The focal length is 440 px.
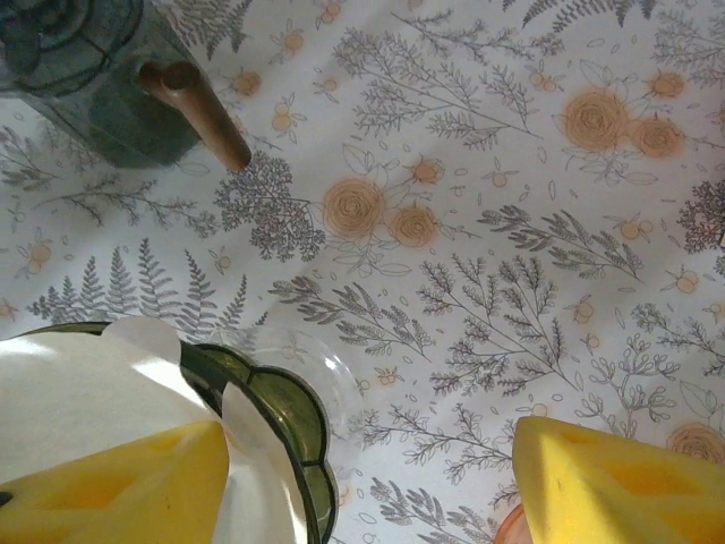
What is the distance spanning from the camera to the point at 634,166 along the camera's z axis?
0.952 ft

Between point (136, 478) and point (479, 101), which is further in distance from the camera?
point (479, 101)

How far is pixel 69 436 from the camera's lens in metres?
0.114

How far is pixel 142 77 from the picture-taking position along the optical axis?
0.732ft

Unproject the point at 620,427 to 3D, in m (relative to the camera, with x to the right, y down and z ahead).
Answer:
(0.155, 0.095, 0.268)

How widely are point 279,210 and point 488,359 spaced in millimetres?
166

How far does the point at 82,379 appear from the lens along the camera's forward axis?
3.76 inches

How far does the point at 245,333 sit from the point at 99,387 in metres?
0.187

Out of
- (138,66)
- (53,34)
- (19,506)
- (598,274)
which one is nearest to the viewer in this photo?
(19,506)

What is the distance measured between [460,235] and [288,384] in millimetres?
166

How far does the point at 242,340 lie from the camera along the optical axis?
0.282 meters

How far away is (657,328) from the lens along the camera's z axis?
27.5 cm

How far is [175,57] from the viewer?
0.810ft

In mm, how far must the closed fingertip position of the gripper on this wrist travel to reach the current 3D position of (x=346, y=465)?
195

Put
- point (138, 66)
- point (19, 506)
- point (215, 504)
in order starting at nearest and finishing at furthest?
point (19, 506)
point (215, 504)
point (138, 66)

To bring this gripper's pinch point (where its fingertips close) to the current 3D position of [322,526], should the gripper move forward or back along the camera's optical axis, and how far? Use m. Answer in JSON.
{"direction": "forward", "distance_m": 0.065}

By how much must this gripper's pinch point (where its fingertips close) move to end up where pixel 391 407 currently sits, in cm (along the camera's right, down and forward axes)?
(1.5, 4.8, 18.0)

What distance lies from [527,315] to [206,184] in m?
0.227

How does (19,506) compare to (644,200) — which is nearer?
(19,506)

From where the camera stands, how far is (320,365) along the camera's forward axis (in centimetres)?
27.8

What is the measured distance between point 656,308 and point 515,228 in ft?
0.331

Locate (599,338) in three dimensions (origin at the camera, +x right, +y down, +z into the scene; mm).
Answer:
(147, 42, 276)

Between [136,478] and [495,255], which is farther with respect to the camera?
[495,255]

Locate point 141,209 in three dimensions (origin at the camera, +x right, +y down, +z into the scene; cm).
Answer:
(-15.1, -4.2, 29.6)

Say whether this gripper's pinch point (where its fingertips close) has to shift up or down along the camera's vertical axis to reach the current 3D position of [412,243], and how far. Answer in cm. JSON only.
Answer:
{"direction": "up", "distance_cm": 5.4}

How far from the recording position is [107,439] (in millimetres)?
117

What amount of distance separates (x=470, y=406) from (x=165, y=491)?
231 millimetres
